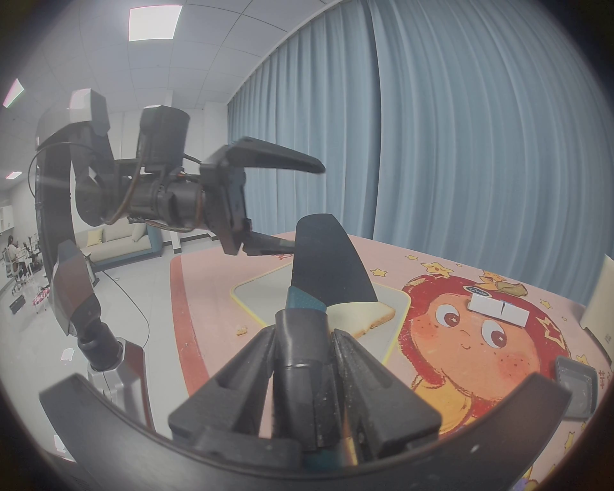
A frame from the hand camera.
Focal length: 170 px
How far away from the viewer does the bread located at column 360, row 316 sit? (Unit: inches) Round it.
approximately 8 inches
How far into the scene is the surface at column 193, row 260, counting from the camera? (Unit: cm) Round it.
approximately 39 centimetres
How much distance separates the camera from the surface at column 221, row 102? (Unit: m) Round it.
approximately 2.31 metres
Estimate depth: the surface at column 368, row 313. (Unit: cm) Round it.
approximately 21 centimetres
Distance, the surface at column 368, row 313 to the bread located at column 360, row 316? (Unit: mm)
approximately 13 millimetres
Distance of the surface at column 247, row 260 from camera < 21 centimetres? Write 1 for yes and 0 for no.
0
